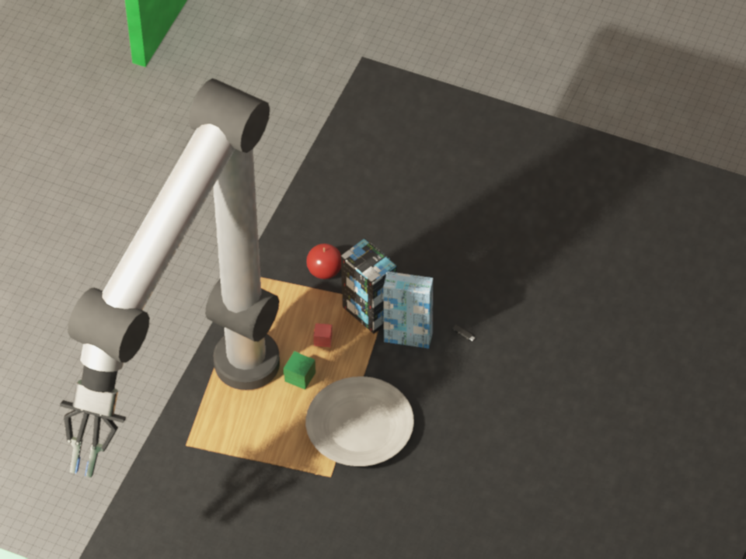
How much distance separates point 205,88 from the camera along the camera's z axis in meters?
4.800

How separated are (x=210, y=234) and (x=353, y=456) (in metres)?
1.309

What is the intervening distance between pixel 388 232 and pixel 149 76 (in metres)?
1.335

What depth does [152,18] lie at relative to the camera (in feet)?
21.960

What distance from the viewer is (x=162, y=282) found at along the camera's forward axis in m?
6.373

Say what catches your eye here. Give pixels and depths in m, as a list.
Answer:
- box [408, 310]: 5.337 m

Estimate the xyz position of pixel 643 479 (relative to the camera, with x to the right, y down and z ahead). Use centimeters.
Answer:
(50.1, 37.0, 524.1)

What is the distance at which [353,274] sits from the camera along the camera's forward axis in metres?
5.354

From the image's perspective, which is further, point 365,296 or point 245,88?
point 245,88

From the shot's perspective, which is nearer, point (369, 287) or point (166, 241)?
point (166, 241)

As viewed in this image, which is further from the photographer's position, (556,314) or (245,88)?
(245,88)

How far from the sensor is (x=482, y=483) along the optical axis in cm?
524.0

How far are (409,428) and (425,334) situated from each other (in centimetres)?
20.3

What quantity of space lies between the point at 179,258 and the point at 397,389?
120.6 cm

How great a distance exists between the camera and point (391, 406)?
533.1cm

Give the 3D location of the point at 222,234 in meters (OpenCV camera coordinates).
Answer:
(-0.267, -0.081, 5.039)

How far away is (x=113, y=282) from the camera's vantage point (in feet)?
15.703

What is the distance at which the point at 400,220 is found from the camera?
5611mm
